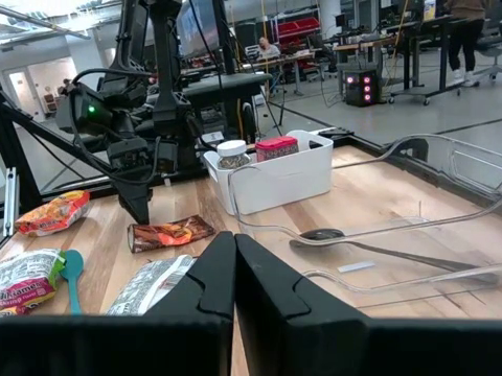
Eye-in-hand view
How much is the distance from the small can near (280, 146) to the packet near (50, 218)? 43.0 centimeters
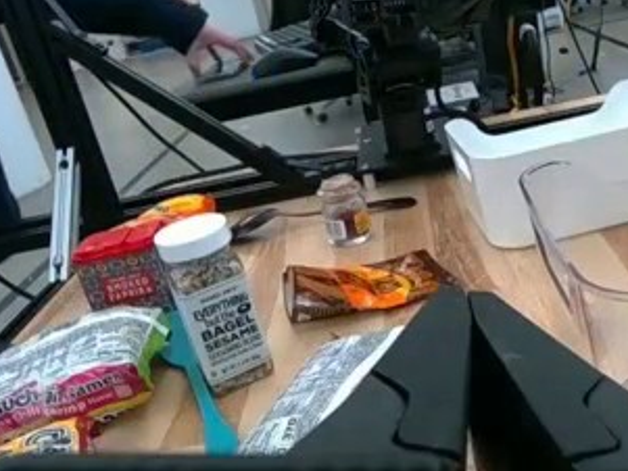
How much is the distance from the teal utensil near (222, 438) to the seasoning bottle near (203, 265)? 10.2 centimeters
